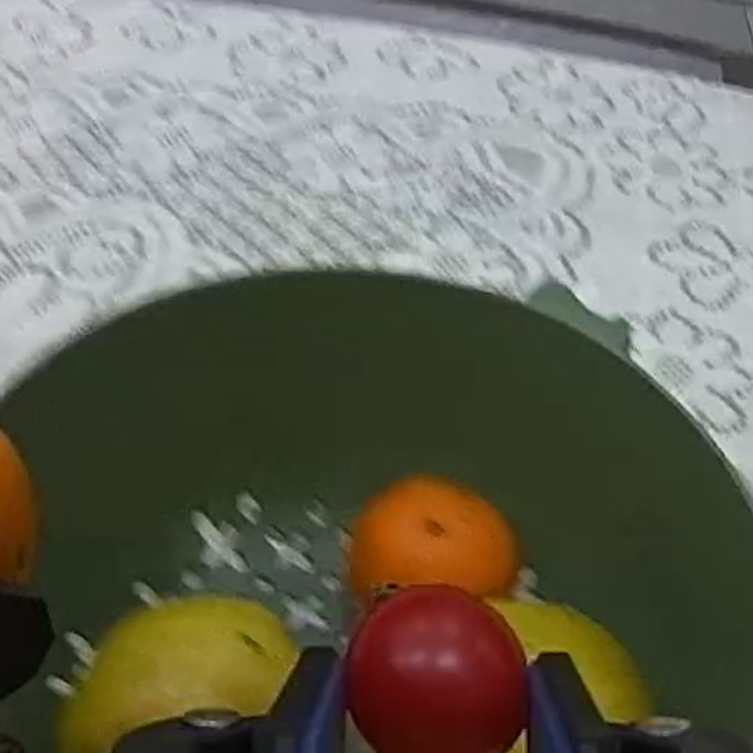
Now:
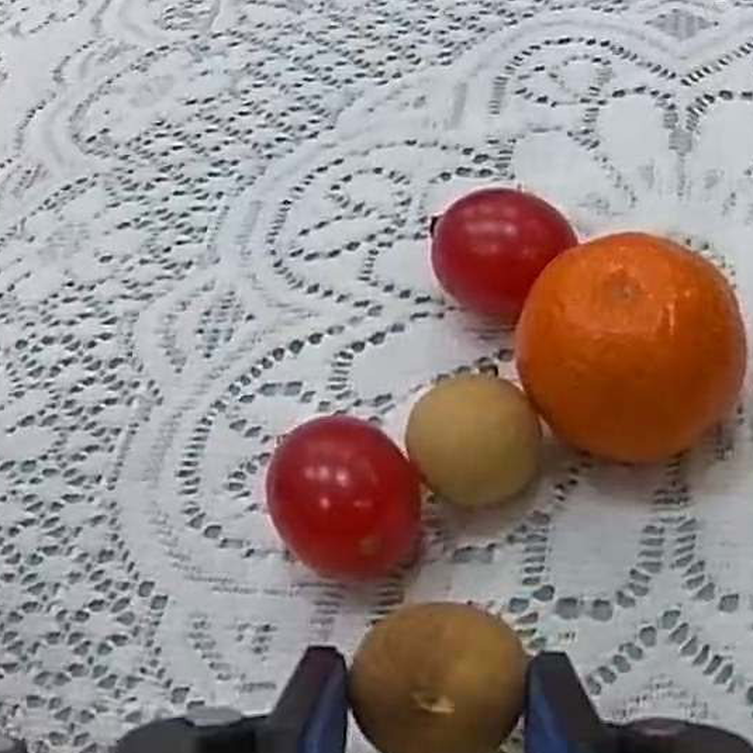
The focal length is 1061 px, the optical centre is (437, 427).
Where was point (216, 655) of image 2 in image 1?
out of view
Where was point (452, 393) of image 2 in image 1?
out of view
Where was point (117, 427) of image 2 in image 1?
out of view
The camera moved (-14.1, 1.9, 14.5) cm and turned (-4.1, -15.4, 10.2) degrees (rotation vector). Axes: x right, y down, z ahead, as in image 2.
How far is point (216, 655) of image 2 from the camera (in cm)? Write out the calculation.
Same point in image 1: out of view, so can't triangulate
Depth by eye ~ 20.2 cm
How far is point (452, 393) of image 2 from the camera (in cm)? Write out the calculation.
Same point in image 1: out of view, so can't triangulate
Depth by eye ~ 19.8 cm
